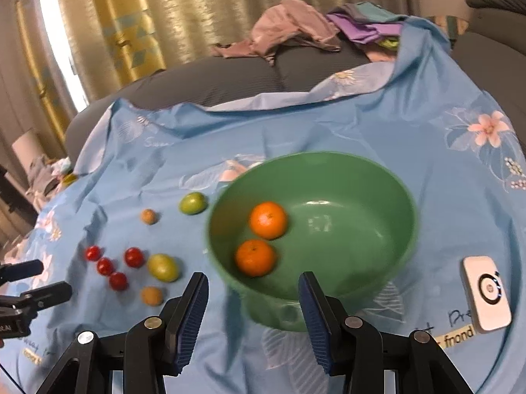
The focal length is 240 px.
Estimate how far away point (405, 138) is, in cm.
42.7
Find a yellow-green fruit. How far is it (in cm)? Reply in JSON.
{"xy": [163, 267], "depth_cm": 26.8}
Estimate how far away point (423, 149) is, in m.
0.391
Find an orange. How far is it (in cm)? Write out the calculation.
Position in the image: (255, 257)
Edges: (241, 244), (269, 272)
Size in pixels = √((269 − 241)² + (272 − 244)²) = 40 px
True size ≈ 4.3 cm
Depth = focal length × true size ÷ size in pixels = 240 × 4.3 ÷ 40 = 25.8 cm
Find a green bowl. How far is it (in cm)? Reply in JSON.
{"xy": [352, 213], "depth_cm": 28.6}
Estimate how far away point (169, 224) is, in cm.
37.0
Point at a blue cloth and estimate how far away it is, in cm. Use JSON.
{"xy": [253, 391], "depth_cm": 16.5}
